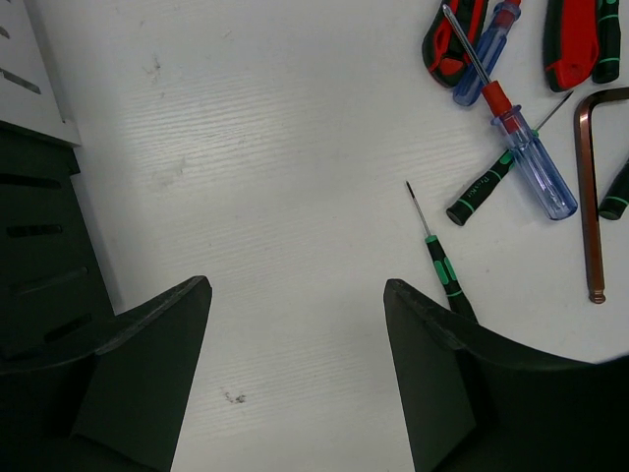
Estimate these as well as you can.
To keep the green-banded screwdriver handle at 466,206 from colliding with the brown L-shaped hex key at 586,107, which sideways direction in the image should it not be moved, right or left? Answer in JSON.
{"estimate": "right"}
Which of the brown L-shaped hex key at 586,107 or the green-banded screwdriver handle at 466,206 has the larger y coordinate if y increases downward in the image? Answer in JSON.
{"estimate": "the green-banded screwdriver handle"}
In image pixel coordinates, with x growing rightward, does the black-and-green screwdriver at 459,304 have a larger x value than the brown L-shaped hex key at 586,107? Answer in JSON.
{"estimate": "no"}
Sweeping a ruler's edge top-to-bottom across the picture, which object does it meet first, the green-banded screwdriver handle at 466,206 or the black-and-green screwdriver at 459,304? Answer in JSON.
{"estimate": "the green-banded screwdriver handle"}
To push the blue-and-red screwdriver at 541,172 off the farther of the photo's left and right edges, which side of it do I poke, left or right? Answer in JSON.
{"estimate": "right"}
